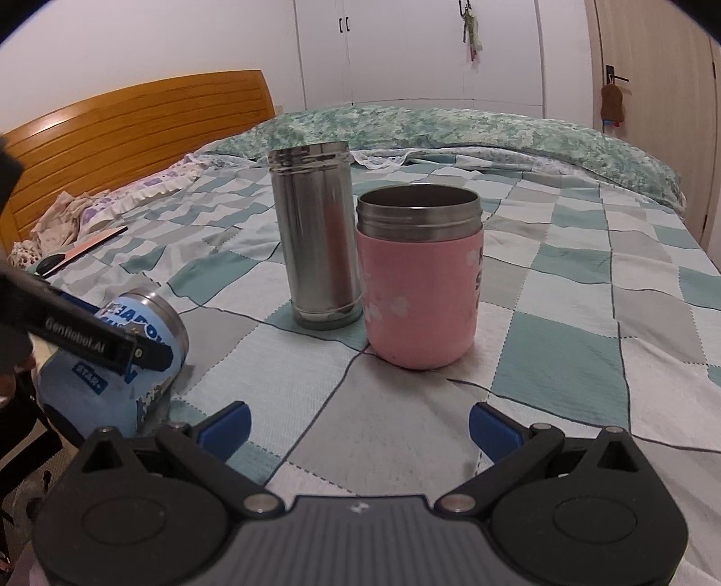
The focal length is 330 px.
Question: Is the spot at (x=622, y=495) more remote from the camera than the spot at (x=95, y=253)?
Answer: No

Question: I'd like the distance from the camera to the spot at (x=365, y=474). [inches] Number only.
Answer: 6.3

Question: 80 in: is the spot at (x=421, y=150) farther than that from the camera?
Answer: No

